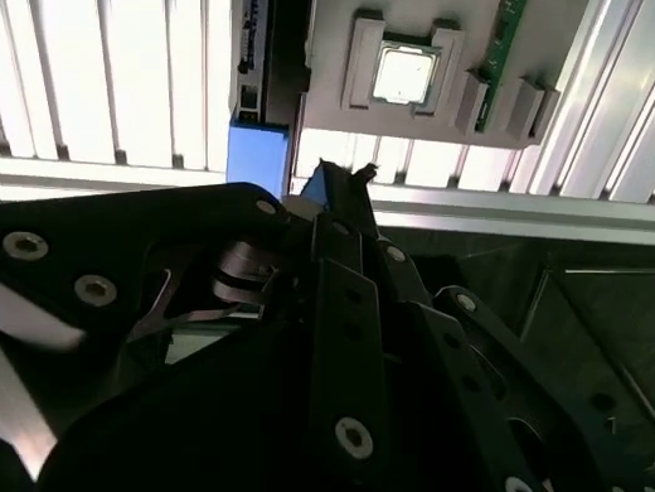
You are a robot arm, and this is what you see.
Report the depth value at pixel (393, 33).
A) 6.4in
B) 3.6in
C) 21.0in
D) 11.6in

D

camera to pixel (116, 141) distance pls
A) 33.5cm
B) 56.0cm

A

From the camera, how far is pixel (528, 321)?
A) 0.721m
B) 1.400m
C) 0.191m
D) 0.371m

B

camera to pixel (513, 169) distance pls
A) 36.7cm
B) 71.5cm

A

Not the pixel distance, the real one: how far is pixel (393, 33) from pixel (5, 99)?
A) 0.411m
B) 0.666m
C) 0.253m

C

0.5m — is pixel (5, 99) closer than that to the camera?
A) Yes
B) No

A

